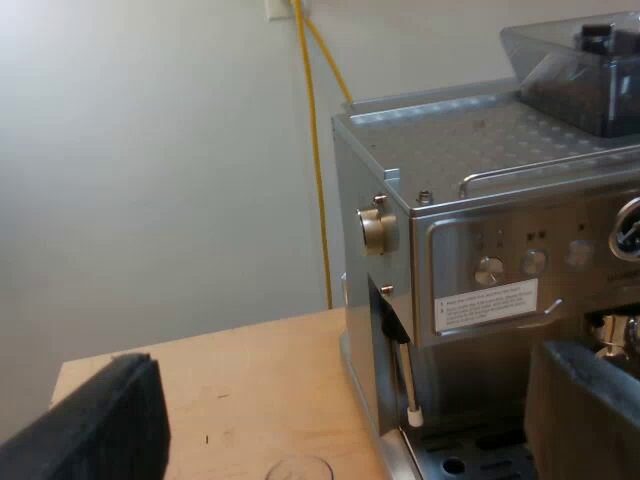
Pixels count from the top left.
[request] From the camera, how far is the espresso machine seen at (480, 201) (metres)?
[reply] 0.350 metres.
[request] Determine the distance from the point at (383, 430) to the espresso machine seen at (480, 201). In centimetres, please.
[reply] 29.1 centimetres.
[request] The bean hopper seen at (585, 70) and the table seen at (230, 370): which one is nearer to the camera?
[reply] The bean hopper.
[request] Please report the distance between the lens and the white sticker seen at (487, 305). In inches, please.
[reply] 15.2 inches.
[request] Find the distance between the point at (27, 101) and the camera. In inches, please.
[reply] 43.7 inches.
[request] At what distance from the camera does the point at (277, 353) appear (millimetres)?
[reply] 782 millimetres.
